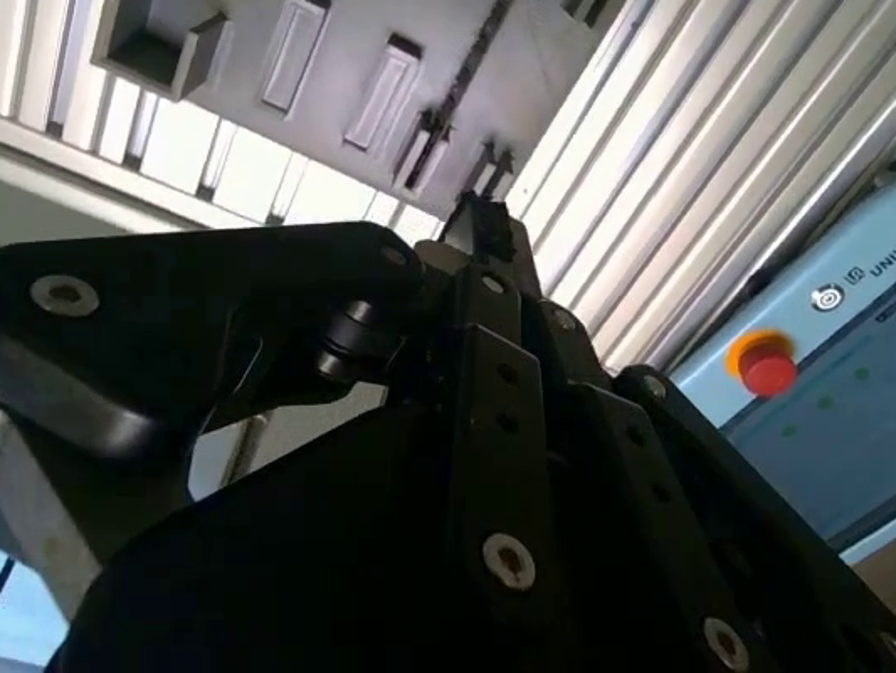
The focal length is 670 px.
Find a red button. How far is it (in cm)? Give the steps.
Position in the image: (765, 369)
Opposite edges: (743, 382), (791, 358)
Apparent span = √((791 − 743)² + (382 − 358)²) = 54 px
Real span ≈ 2.8 cm
Depth = focal length × real span ÷ apparent span = 670 × 2.8 ÷ 54 = 34.7 cm
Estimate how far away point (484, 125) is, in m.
0.332
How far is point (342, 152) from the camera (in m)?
0.336
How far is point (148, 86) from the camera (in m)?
0.286
